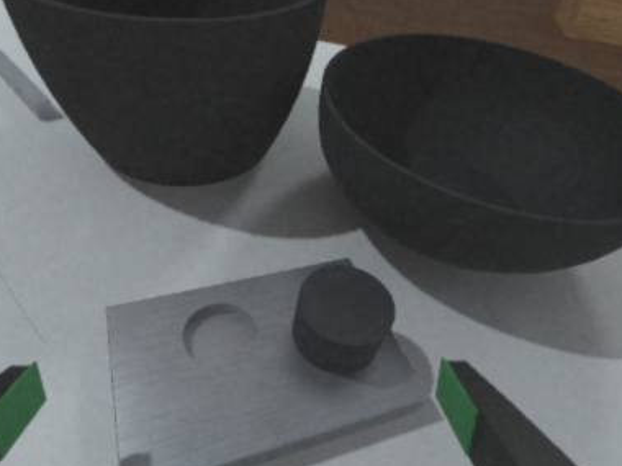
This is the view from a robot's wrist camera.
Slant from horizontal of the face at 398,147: 34°
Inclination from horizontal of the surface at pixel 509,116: 59°
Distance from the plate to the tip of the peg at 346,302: 2.0 cm
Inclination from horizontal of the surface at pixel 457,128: 43°
